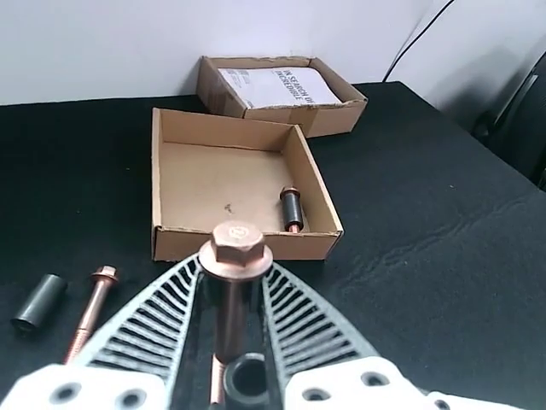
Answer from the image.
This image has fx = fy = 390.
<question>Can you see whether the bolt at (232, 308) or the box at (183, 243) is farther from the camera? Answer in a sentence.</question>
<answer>Ranking the bolt at (232, 308) and the box at (183, 243) by depth, the farther comes out as the box.</answer>
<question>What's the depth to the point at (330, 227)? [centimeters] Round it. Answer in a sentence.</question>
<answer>In this image, the depth of the point at (330, 227) is roughly 36 centimeters.</answer>
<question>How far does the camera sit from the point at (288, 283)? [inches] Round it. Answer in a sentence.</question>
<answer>Relative to the camera, the point at (288, 283) sits at a depth of 4 inches.</answer>
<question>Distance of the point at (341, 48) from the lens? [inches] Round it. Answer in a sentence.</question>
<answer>The point at (341, 48) appears at a camera distance of 25 inches.</answer>
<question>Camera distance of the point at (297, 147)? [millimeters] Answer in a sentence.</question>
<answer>Relative to the camera, the point at (297, 147) sits at a depth of 458 millimeters.</answer>
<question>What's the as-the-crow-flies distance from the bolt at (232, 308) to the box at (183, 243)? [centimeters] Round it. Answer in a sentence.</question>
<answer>As the crow flies, the bolt at (232, 308) to the box at (183, 243) is 20 centimeters.</answer>
